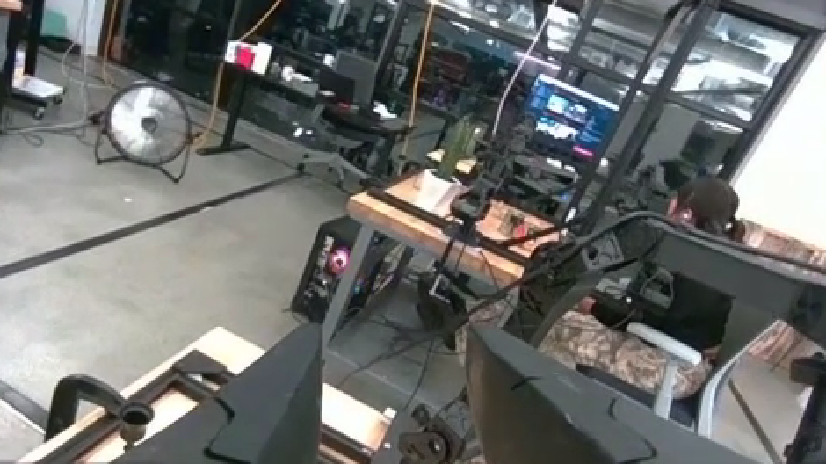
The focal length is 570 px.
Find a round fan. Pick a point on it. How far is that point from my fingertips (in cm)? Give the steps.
Where the fingertips would meet: at (399, 355), depth ≈ 11.0 cm
Round fan: at (144, 118), depth ≈ 394.9 cm
Ahead = object depth - fingertip depth = 394.9 - 11.0 = 383.9 cm
Right of the fingertips ≈ -141.2 cm
Down from the fingertips ≈ -97.8 cm
Distance = sqrt(ahead^2 + right^2 + down^2) = sqrt(383.9^2 + (-141.2)^2 + (-97.8)^2) = 420.6 cm
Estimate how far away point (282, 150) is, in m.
5.426
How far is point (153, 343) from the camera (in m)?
2.364
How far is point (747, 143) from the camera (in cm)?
418.9
